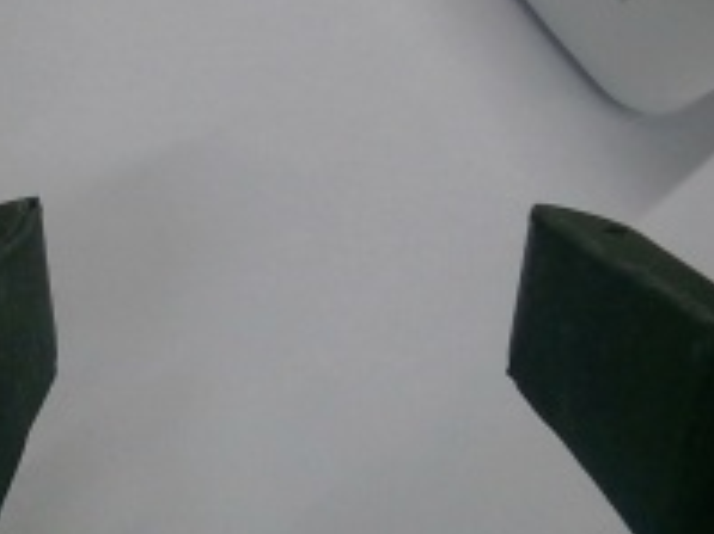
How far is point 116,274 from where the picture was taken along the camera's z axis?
0.181 meters

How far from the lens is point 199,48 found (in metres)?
0.220

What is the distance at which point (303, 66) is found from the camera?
0.776 feet

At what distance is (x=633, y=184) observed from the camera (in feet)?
0.952

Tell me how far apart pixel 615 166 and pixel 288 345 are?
0.494 feet

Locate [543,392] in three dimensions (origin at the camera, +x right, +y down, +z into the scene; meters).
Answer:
(0.024, 0.017, 0.108)

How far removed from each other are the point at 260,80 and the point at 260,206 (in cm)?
4.1

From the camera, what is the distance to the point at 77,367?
6.61 inches

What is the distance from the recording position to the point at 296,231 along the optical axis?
8.34 inches

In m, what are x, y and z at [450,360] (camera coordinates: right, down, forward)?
(0.025, 0.026, 0.221)

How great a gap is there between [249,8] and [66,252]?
101 mm

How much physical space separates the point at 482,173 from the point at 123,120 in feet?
0.379

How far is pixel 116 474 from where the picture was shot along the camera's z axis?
0.164 meters

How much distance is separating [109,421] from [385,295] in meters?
0.085

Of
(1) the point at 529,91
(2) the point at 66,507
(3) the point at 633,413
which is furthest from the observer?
(1) the point at 529,91

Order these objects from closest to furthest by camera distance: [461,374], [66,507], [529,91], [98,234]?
[66,507], [98,234], [461,374], [529,91]

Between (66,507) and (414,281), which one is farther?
(414,281)

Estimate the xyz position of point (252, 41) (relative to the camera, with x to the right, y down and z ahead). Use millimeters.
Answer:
(-31, -67, 231)

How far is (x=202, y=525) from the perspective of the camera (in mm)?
169

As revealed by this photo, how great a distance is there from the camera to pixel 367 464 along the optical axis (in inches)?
7.71

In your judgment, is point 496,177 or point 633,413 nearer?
point 633,413

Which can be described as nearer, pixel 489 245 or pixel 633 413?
pixel 633 413
